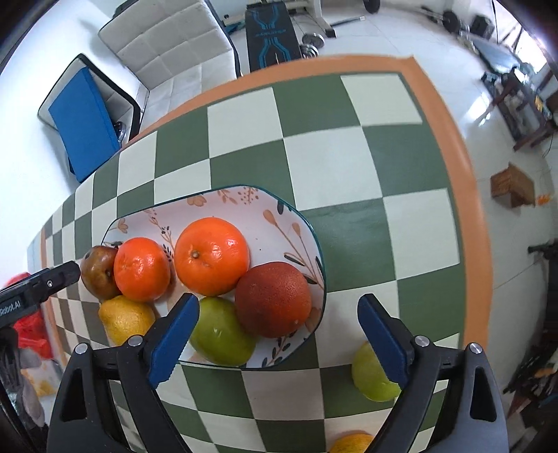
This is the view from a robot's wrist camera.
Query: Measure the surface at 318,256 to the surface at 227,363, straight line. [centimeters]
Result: 11.0
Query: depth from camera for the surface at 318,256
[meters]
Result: 0.155
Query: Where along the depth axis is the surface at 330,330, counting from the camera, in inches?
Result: 7.0
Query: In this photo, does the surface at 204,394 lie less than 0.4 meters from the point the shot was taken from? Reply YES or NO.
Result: YES
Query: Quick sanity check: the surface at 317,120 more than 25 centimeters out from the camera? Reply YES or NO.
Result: NO
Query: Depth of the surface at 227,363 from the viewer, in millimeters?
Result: 145
